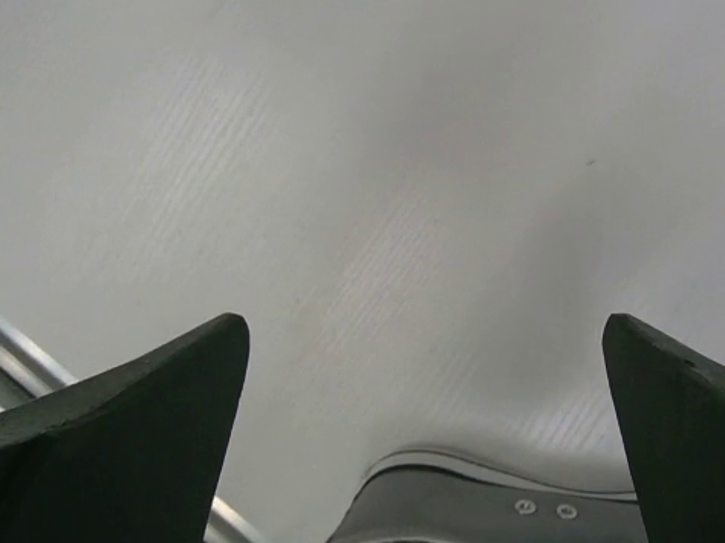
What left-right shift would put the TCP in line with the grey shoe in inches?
0.2 to the right
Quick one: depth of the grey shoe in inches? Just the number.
9.4
